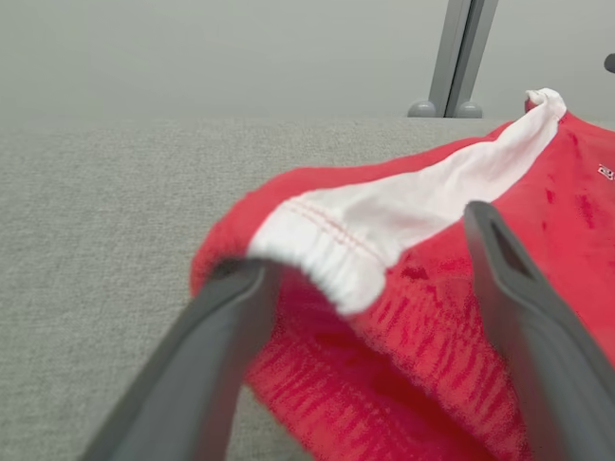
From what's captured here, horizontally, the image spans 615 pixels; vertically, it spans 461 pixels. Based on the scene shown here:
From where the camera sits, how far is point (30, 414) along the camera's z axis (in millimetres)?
163

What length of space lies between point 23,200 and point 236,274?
20.5cm

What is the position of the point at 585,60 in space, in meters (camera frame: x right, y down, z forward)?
(0.398, -0.244, 0.589)

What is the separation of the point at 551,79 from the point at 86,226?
0.629m

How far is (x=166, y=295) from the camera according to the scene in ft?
0.649

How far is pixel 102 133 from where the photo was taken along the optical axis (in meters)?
0.305

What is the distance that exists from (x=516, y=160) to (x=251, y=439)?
0.597 ft

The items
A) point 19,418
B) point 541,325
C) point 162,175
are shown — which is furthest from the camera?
point 162,175

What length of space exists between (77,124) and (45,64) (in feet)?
1.137

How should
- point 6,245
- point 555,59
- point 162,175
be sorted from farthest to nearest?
point 555,59 > point 162,175 > point 6,245

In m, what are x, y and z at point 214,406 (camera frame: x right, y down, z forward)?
(-0.012, 0.024, 0.070)

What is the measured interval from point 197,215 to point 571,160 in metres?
0.212

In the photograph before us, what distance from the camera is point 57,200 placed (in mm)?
246

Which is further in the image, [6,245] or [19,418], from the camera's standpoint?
[6,245]

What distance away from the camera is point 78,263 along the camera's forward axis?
212mm

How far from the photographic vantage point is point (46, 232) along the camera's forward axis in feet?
0.748

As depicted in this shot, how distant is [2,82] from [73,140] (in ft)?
1.324

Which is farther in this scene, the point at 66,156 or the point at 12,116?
the point at 12,116

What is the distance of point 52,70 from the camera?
0.594m

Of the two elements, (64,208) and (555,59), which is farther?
(555,59)

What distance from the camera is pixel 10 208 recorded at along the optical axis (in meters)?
0.241

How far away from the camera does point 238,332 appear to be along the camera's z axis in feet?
0.256

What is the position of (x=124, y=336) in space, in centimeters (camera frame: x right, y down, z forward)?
(-6.4, 3.7, 18.4)
